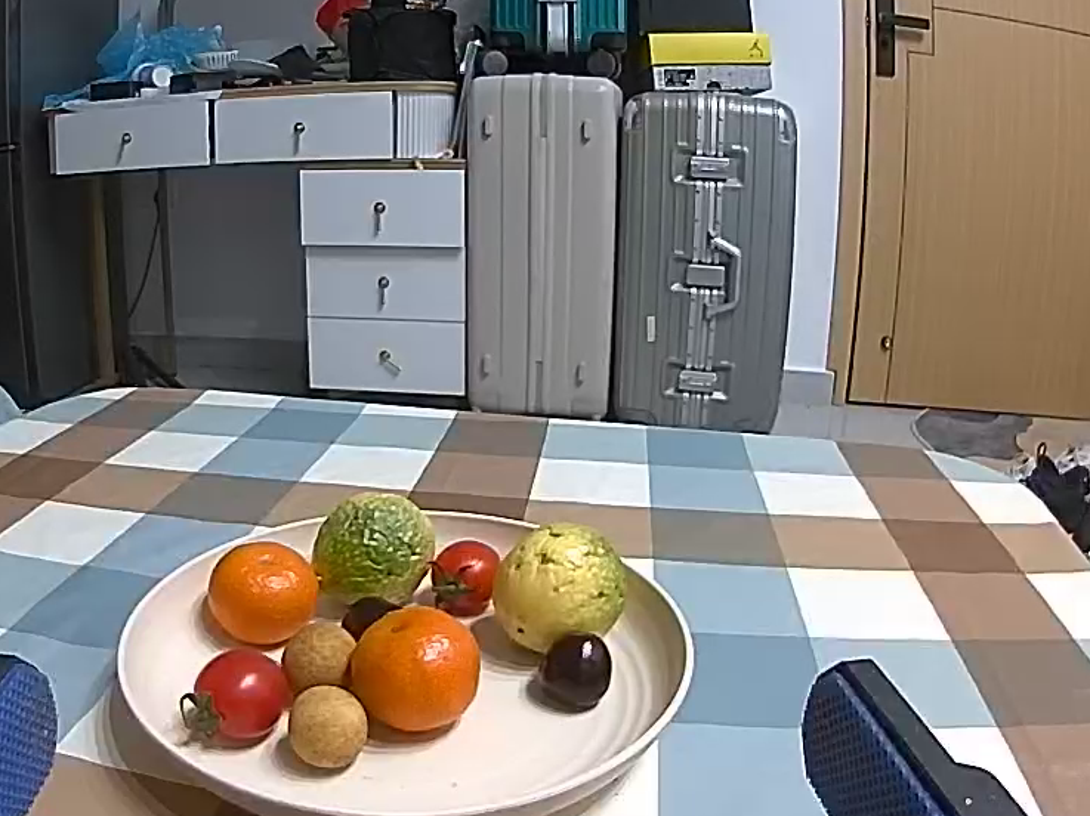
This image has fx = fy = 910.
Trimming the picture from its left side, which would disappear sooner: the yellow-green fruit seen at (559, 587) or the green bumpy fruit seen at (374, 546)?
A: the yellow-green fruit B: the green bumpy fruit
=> B
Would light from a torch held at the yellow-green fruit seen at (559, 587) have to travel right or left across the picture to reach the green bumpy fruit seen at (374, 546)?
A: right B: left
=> B
